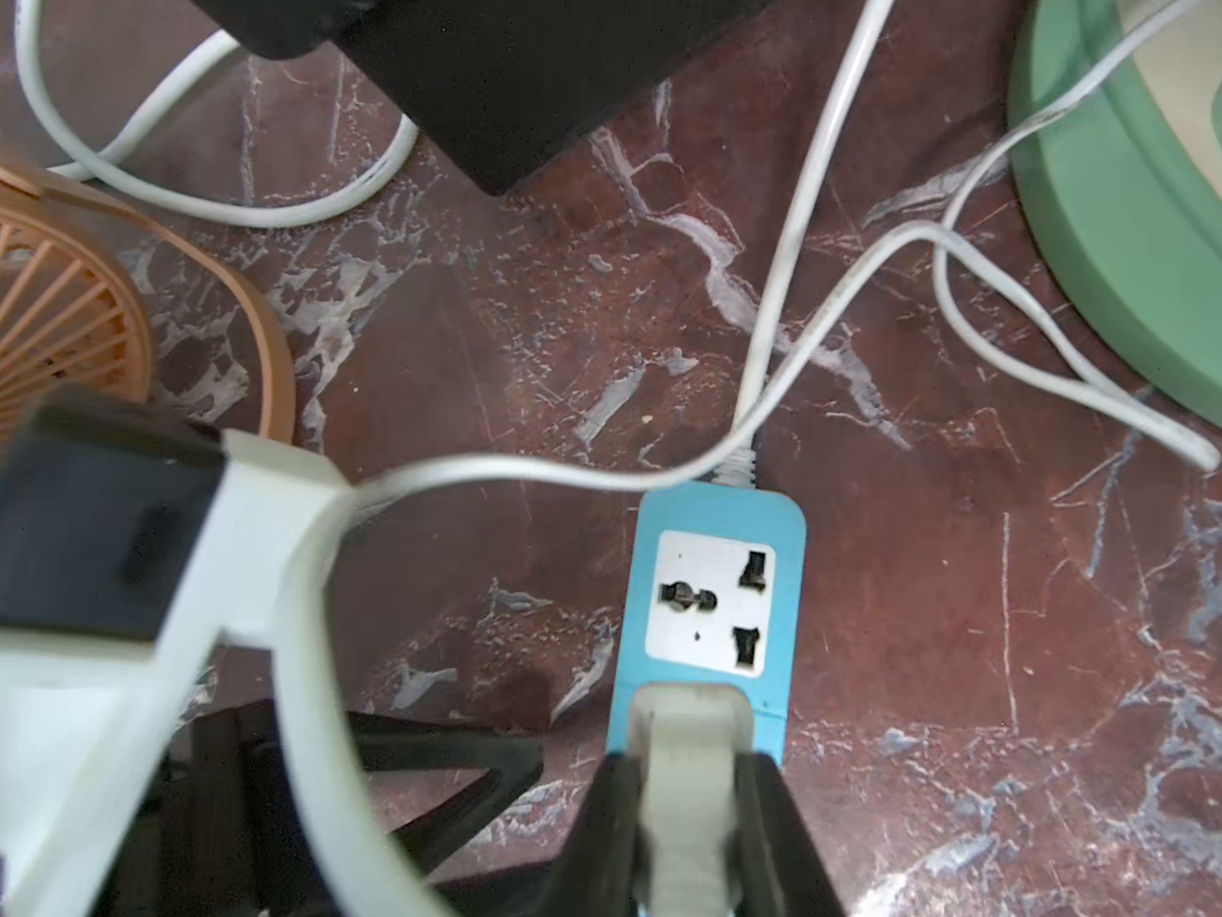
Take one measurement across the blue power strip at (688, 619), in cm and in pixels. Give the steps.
Real size: about 4.9 cm
Edge pixels: (625, 613), (797, 631)
Size in pixels = sqrt((797 - 625)^2 + (631 - 613)^2) = 173 px
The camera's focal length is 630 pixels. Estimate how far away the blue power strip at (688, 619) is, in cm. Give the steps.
Distance = focal length * real size / size in pixels = 630 * 4.9 / 173 = 17.8 cm
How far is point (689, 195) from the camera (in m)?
0.23
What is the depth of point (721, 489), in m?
0.18
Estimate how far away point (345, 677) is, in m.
0.23
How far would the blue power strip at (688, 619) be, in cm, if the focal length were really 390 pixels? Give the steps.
Distance = focal length * real size / size in pixels = 390 * 4.9 / 173 = 11.0 cm
